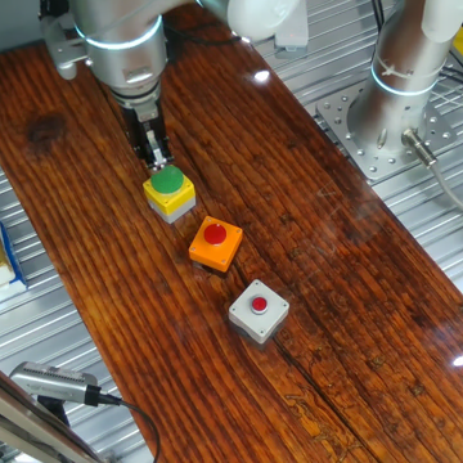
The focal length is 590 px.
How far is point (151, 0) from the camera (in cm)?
65.4
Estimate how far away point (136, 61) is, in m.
0.70
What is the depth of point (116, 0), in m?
0.62
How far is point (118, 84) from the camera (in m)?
0.73
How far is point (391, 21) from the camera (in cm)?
100.2
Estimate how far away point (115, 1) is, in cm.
61.9
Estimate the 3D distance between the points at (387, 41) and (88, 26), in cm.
56.1
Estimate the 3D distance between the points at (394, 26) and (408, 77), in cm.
9.6
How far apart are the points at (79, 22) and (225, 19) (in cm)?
16.6
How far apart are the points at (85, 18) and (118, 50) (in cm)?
5.3
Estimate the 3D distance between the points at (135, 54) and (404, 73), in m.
0.53
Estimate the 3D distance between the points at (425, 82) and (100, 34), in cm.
62.4
